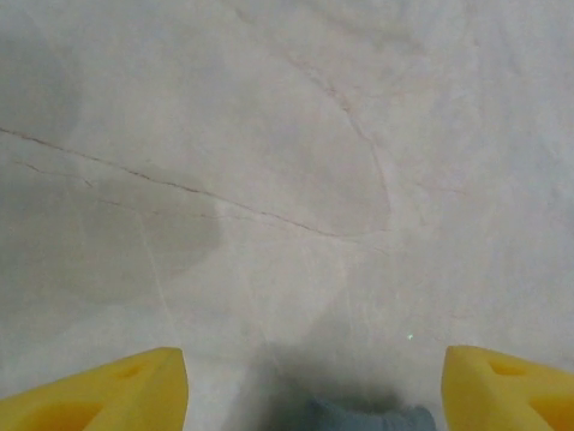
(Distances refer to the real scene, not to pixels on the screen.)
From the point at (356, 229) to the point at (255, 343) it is 1.9 in.
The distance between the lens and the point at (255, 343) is 5.7 in.
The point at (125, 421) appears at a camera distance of 2.7 in.
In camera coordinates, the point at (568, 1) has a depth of 7.3 in.
